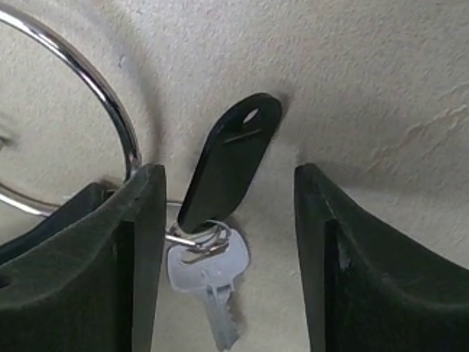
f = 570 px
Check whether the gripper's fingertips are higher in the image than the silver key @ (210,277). Yes.
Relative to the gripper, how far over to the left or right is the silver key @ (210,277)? It's 0.6 cm to the left.
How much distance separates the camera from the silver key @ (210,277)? It's roughly 18.2 cm from the lens.
